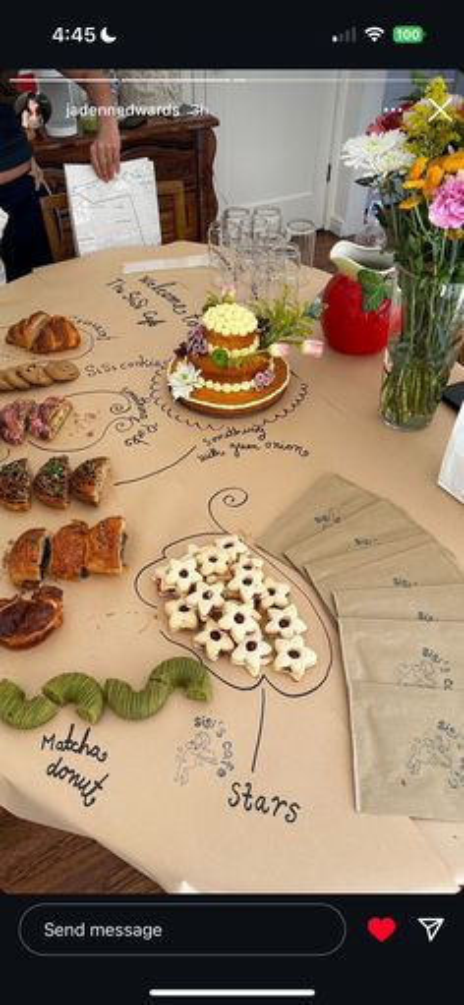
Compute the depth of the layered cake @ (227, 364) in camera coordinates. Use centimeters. approx. 212.1 centimeters
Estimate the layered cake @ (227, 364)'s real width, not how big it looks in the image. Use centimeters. approx. 23.4 centimeters
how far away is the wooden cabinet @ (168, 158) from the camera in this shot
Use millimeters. approx. 3823 millimeters
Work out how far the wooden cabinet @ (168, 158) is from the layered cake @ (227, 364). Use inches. approx. 78.6 inches
